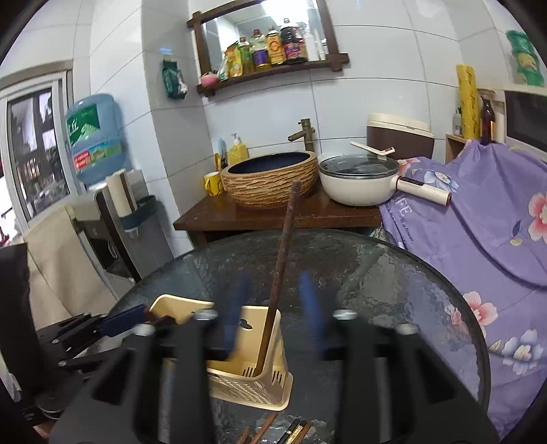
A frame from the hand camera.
### Does point (x=126, y=102) fall at a range of less than 0.4 m from the camera? Reply YES or NO.
NO.

### i need the depth for point (x=250, y=100)
(in m)
0.947 m.

### I'm trying to tell which is farther from the camera, point (x=234, y=120) or point (x=425, y=318).
Point (x=234, y=120).

### Need depth of point (x=337, y=171) from the camera. (in m)
0.617 m.

### Please report the distance between the lens and point (x=290, y=268). (in m)
0.459 m.

### What distance is point (x=103, y=217) from the camera at? (in m)
0.622 m.

### Determine the distance from point (x=250, y=100) to point (x=337, y=171). (in m)
0.648 m.

### how far between point (x=234, y=120) and point (x=126, y=102)
(in m)
0.580 m.

